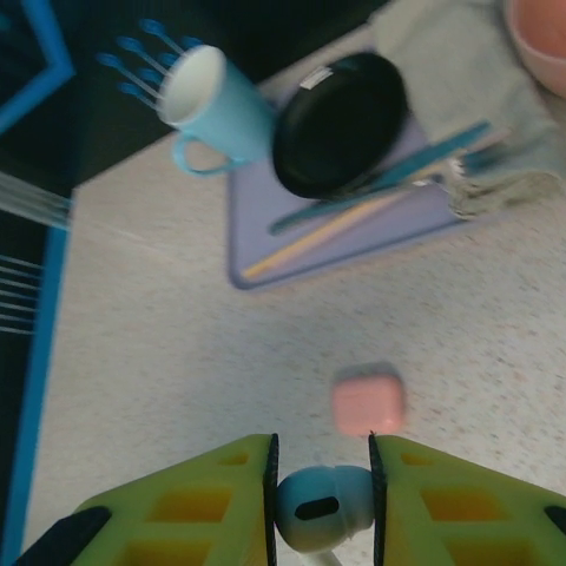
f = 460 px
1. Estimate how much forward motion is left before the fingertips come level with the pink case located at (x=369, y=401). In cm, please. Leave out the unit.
20.5
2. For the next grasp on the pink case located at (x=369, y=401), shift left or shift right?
right
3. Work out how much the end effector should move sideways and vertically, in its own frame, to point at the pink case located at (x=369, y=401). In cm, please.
3.7 right, then 15.7 down
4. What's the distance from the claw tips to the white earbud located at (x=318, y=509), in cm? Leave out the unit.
1.1
